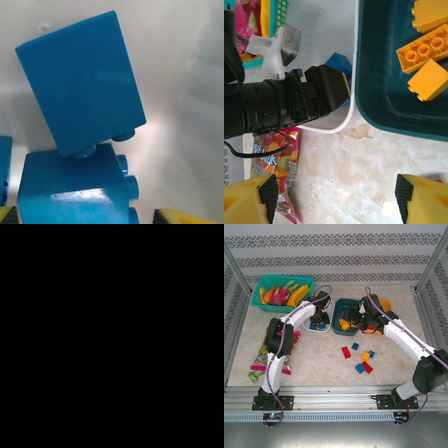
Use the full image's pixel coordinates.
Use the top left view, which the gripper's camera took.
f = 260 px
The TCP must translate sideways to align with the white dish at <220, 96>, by 5.5 cm right.
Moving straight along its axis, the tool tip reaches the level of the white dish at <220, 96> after 3.1 cm.
